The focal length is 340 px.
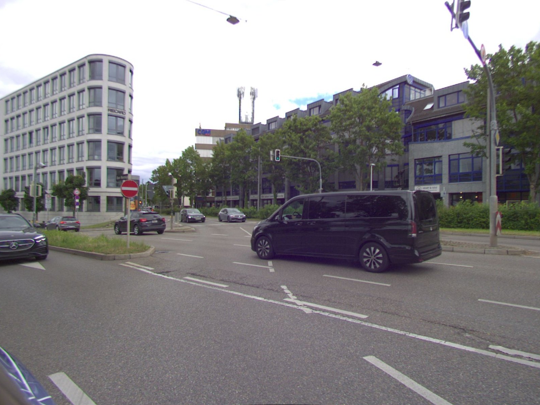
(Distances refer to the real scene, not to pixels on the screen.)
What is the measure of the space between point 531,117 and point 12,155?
7303 centimetres

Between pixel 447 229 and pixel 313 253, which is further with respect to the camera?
pixel 313 253

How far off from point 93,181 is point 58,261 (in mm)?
48179

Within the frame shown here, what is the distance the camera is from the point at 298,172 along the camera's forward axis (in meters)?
44.4

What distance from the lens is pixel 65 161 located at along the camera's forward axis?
159ft

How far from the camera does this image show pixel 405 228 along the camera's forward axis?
274 inches

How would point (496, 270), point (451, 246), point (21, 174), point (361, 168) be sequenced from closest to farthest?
point (451, 246)
point (496, 270)
point (361, 168)
point (21, 174)

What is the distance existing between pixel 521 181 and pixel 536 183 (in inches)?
188

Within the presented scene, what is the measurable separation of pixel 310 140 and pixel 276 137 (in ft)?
19.3

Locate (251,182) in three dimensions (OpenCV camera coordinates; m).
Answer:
(-2.93, -3.16, 54.07)

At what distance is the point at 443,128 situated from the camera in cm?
3357

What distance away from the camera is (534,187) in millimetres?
23386

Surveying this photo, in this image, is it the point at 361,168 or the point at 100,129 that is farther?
the point at 100,129

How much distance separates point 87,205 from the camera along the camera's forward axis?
45.1 m

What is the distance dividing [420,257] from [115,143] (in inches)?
1811

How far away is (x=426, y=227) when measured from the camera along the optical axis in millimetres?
6741

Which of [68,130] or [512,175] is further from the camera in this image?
[68,130]

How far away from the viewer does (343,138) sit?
3679 centimetres

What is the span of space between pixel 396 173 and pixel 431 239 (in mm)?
37456

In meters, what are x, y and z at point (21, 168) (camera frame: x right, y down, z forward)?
(-41.41, -5.49, 57.97)

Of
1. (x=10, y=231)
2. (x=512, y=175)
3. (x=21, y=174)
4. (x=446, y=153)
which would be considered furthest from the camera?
(x=21, y=174)

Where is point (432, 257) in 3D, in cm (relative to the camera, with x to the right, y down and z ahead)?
(322, 105, 654)

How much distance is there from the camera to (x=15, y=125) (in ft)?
196
